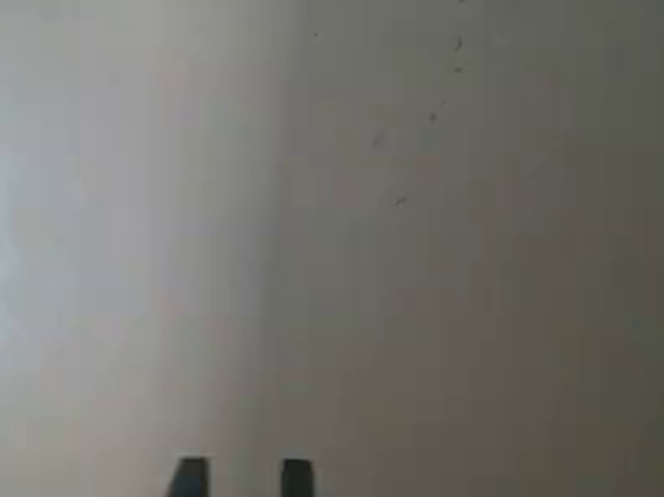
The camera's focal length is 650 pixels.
Input: please estimate depth for pixel [432, 368]
No need to be exact.
Output: ~59 cm.
Input: Could you estimate how far pixel [288, 298] is from the camera? No need to be exact.
Output: ~58 cm.
Input: What is the depth value of pixel [89, 466]? No need to be exact.
Output: ~60 cm.
